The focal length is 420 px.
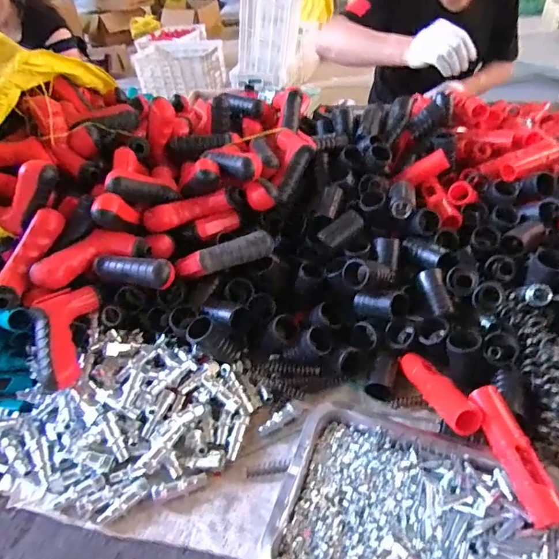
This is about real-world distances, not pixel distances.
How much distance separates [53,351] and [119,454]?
0.444ft

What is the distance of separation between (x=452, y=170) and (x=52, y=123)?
2.077 ft

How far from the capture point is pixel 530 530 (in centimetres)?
36.7

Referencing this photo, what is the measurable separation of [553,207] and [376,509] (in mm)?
491

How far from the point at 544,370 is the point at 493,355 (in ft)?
0.158

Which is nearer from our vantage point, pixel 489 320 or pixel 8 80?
pixel 489 320

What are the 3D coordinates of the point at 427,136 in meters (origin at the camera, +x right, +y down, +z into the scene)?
(0.256, -0.246, 0.732)

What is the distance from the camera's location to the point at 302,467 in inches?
16.27

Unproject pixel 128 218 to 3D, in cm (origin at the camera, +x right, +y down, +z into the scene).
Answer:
(-20.0, -8.1, 56.4)

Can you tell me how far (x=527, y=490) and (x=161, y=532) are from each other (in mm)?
337

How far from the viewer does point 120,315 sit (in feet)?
1.818

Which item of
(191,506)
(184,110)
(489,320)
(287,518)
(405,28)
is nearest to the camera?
(287,518)

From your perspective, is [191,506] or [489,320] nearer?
[191,506]

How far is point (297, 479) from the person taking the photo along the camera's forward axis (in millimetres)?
403

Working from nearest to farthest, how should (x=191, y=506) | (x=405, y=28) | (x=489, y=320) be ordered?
(x=191, y=506) → (x=489, y=320) → (x=405, y=28)

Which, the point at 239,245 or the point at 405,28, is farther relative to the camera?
the point at 405,28

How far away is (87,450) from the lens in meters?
0.448

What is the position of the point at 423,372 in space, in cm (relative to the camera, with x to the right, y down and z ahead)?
(16.1, 10.4, 47.4)

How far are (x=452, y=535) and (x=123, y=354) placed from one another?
39.4 centimetres

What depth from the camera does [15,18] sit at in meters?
1.777

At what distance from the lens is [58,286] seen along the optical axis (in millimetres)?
532

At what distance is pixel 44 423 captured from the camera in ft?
1.611

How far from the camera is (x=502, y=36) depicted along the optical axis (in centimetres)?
129.8
